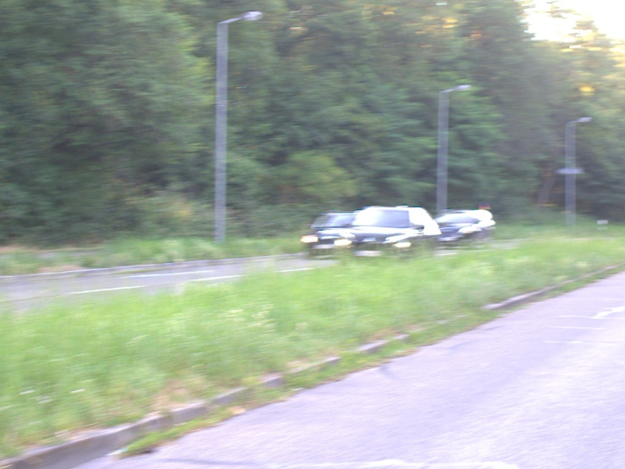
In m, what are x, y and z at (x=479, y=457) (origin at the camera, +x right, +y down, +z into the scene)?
(1.08, 1.42, 10.83)

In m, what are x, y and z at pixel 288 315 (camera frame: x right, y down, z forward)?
(-0.24, 0.79, 16.66)

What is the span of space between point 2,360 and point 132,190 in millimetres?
45519

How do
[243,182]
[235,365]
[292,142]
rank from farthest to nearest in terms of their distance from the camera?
1. [292,142]
2. [243,182]
3. [235,365]

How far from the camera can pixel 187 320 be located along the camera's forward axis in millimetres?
15839

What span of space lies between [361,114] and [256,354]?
65725 mm

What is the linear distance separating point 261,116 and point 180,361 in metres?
61.2

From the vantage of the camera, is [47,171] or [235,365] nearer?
[235,365]

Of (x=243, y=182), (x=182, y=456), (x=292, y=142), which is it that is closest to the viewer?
(x=182, y=456)

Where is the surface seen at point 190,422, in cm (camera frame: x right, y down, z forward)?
(-87, 134, 1210)

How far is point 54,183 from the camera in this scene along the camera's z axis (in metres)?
47.7

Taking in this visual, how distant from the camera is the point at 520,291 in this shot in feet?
91.3

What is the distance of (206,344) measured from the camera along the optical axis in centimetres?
1383

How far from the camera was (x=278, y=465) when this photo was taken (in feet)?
34.4

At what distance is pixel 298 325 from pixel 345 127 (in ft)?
199

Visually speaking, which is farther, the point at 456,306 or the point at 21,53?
the point at 21,53

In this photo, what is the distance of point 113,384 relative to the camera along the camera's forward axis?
1205 centimetres

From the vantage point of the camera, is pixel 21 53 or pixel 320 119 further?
pixel 320 119

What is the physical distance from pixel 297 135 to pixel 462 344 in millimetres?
55206

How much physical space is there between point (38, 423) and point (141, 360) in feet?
7.91

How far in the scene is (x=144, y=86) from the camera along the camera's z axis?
47.6 metres

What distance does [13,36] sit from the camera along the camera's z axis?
45.4 m

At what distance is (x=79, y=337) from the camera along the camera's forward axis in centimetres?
1208
